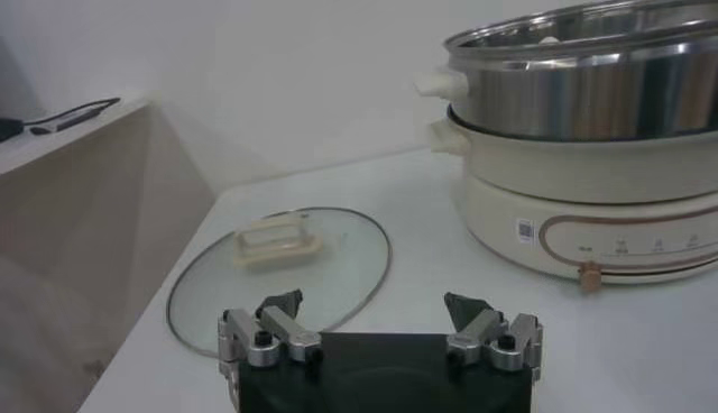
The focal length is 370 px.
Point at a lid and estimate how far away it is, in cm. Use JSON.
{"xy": [312, 249], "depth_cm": 45.9}
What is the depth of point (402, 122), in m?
0.711
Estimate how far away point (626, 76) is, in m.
0.243
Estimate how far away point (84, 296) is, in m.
0.912
